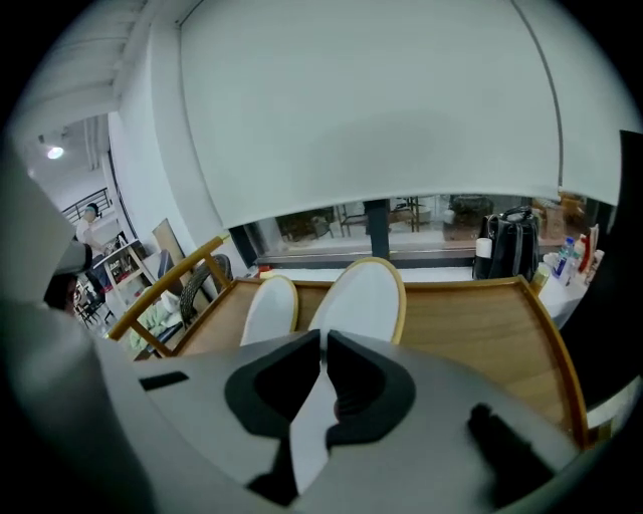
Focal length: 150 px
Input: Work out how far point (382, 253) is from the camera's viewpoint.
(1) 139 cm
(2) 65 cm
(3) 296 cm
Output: (2)
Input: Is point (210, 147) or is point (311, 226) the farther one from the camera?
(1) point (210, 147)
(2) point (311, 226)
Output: (2)
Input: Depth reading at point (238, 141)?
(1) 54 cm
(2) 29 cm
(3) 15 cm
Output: (1)
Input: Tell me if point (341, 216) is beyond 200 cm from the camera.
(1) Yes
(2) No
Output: (2)
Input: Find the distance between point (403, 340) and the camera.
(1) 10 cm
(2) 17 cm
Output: (2)
